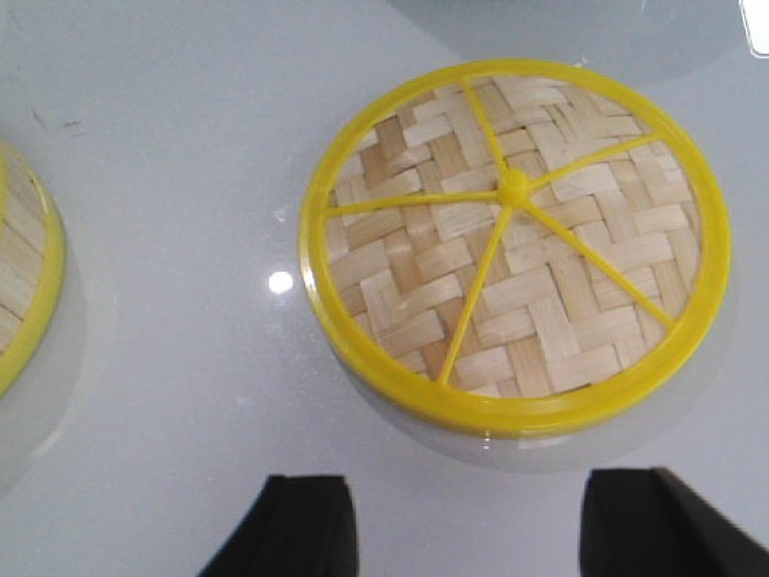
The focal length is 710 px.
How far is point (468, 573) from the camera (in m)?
0.31
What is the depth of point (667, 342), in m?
0.34
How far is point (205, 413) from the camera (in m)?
0.35
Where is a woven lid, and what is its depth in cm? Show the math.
Pixel: (515, 247)
Edge pixels: (300, 248), (730, 248)
Size in pixels = 730 - 300 = 430 px
Actual size ~ 21.7 cm
Depth = focal length * actual size / size in pixels = 710 * 21.7 / 430 = 35.8 cm
